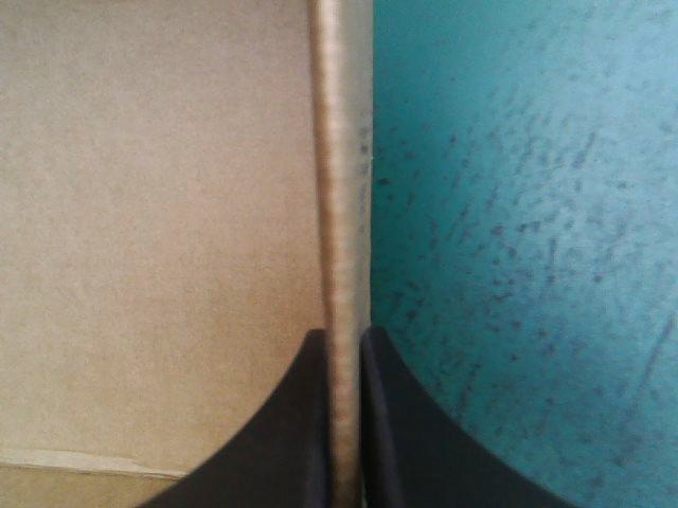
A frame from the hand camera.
Query: Can you estimate how far the spot at (x=558, y=57) is from the spot at (x=495, y=461), in centimeters?
Result: 18.3 cm.
Query: I wonder if the spot at (x=417, y=307) is further away from the camera than the spot at (x=649, y=404).
Result: Yes.
Query: Based on this photo, what's the distance between the spot at (x=649, y=404) and the spot at (x=417, y=307), in centimeters?
Result: 8.6 cm.
Query: So how far away from us is the spot at (x=614, y=223) in this picture, in centimeters?
Result: 19.2 cm.
Query: Nearer to camera: the spot at (x=495, y=461), or the spot at (x=558, y=57)?
Result: The spot at (x=495, y=461).
Query: The spot at (x=614, y=223) is how far from the spot at (x=461, y=397), in centimeters?
Result: 8.6 cm.
Query: Can you tell how far the spot at (x=461, y=397) is from the camera, in centimeters?
Result: 20.3 cm.
Query: Give the depth of the spot at (x=636, y=233) relative to the camera. (in centimeters)
Result: 18.9 cm.
